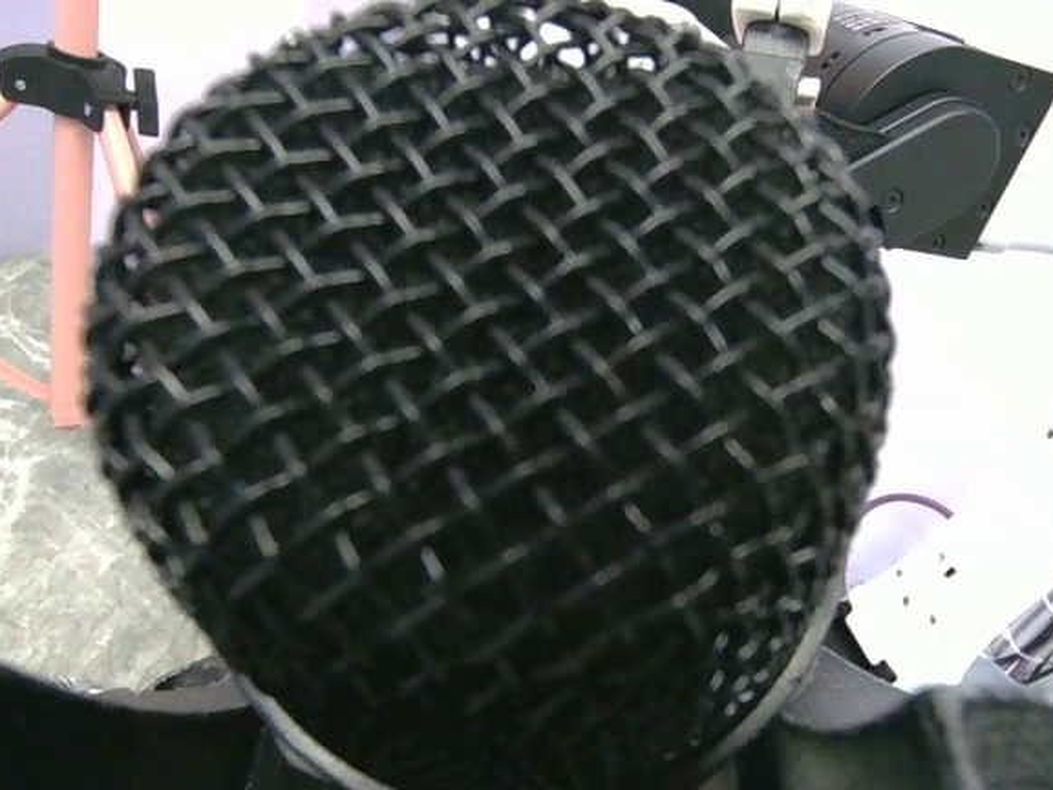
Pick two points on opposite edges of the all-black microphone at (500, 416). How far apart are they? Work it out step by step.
Physical size ≈ 6.5 cm
Edges: (92, 416), (883, 416)
Apparent size = 883 - 92 = 791 px
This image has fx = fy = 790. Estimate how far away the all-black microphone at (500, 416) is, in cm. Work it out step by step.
Distance from the camera = focal length * physical size / apparent size = 790 * 6.5 / 791 = 6.5 cm
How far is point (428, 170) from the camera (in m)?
0.07
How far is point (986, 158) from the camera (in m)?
0.22
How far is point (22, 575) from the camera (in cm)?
46.0
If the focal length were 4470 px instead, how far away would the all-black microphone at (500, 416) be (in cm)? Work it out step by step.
Distance from the camera = focal length * physical size / apparent size = 4470 * 6.5 / 791 = 36.7 cm
